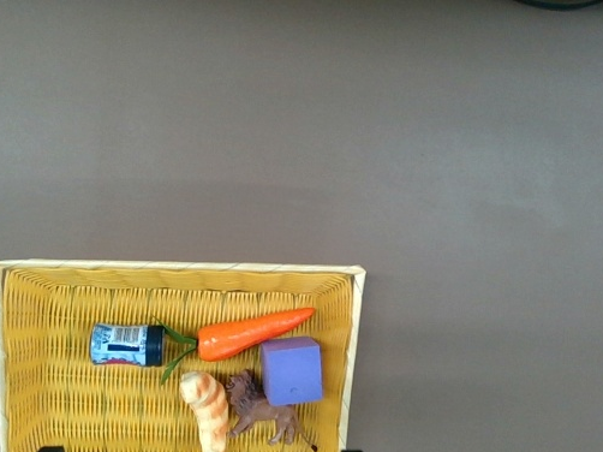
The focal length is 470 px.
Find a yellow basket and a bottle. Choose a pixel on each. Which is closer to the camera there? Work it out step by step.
Yellow basket: at (124, 427), depth ~ 57.0 cm
Bottle: at (135, 345), depth ~ 50.8 cm
Compare the depths: 50.8 < 57.0
Closer to the camera: bottle
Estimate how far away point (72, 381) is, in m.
0.557
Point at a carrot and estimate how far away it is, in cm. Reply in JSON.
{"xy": [220, 342], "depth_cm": 52.5}
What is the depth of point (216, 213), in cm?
53.6
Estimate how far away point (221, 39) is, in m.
0.508
